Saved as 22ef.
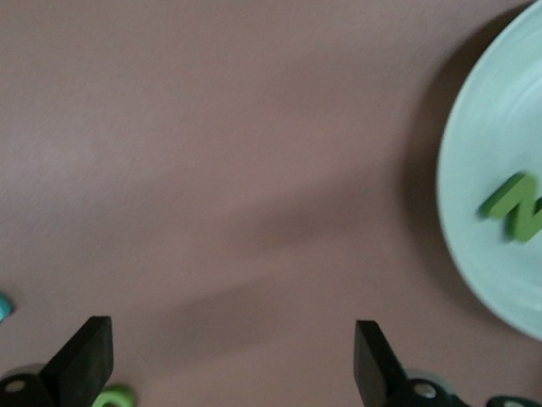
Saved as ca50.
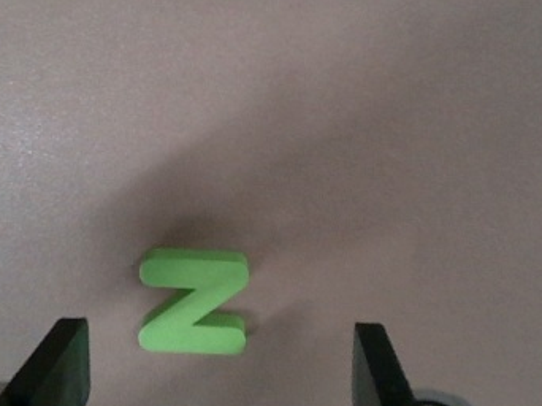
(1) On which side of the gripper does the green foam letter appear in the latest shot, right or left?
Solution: left
